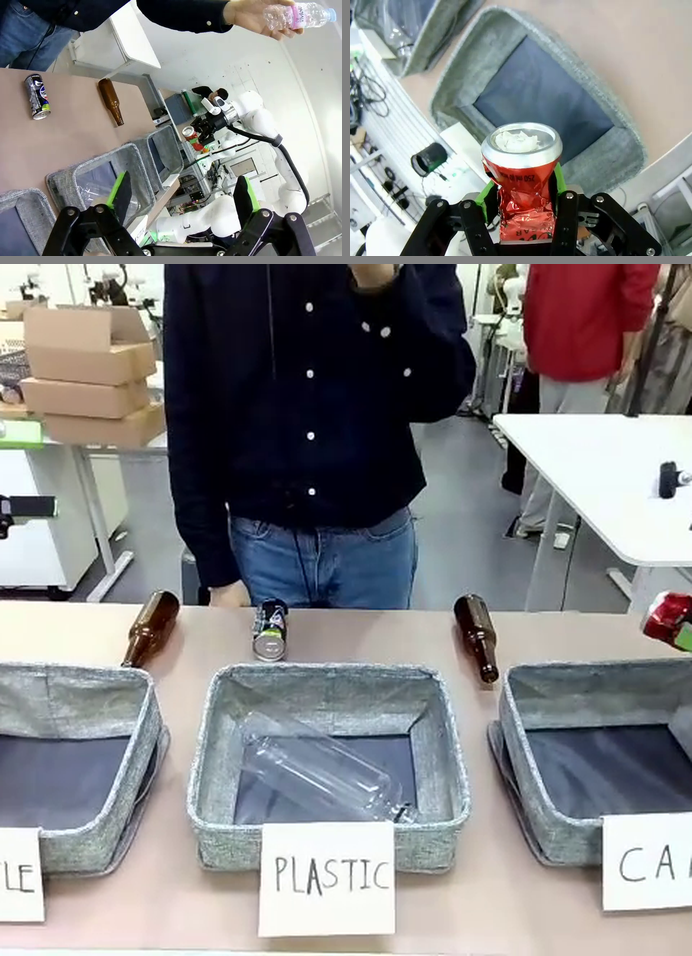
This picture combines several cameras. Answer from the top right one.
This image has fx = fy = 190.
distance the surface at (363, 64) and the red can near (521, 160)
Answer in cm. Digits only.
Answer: 78.1
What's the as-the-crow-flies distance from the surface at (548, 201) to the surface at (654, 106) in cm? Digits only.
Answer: 26.7
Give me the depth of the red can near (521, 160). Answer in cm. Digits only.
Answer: 10.4
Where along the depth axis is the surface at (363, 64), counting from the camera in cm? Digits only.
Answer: 52.0
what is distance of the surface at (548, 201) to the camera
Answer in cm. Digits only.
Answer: 11.8
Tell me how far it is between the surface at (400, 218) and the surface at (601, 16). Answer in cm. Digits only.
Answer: 92.8
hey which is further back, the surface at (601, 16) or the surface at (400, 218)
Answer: surface at (400, 218)
